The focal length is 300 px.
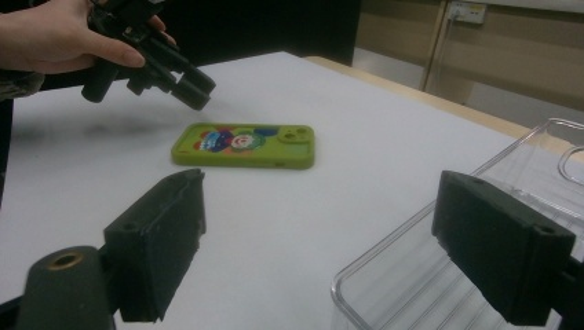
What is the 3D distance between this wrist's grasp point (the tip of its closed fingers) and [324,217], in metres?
0.145

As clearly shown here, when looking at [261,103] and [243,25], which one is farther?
[243,25]

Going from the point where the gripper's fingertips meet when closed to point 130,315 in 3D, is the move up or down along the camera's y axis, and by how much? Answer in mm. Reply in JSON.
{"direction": "down", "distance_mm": 27}

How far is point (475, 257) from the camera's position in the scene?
0.082m

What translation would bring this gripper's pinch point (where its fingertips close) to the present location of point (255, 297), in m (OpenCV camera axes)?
(-0.032, 0.078, 0.077)

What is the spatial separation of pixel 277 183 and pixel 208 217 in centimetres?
7.3

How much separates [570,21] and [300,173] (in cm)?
153.8

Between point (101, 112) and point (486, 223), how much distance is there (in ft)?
1.550

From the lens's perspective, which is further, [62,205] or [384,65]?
[384,65]

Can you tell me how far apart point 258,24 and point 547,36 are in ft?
3.999

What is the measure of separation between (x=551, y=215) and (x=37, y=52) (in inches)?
19.49

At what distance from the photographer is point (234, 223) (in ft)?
0.801

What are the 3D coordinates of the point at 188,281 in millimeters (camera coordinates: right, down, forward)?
(-69, 78, 199)

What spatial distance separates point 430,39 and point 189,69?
5.432 ft

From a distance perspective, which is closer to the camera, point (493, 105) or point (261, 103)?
point (261, 103)

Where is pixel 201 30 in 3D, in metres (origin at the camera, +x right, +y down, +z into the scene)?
(-0.296, -0.443, 0.982)

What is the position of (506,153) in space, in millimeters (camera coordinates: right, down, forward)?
(145, -8, 200)

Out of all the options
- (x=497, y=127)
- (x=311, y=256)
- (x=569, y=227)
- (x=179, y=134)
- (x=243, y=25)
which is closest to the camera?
(x=311, y=256)

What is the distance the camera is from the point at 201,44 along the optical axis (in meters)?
1.002

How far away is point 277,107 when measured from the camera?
0.434 meters

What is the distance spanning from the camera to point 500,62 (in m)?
1.426

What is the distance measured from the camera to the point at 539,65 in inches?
51.91

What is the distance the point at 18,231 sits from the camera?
0.768ft

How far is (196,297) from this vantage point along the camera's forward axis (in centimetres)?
18.9

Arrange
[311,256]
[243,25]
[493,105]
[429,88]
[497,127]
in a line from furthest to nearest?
[429,88], [493,105], [243,25], [497,127], [311,256]

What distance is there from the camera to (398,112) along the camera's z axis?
0.427 m

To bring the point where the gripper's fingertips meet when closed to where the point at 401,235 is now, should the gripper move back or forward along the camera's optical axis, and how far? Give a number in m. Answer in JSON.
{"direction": "forward", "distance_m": 0.024}
